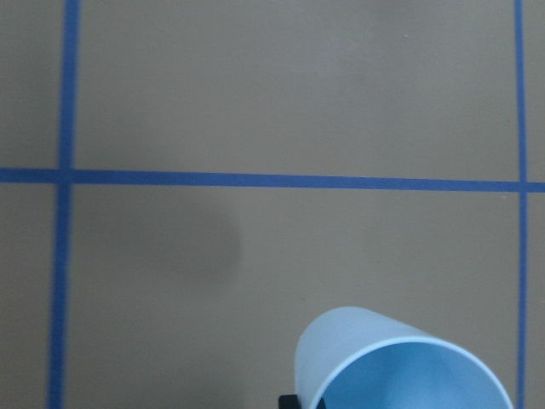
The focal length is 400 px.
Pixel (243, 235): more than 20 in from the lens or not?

no

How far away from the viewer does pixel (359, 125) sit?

333 mm

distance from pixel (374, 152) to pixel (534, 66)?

201 mm

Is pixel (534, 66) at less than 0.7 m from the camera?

yes

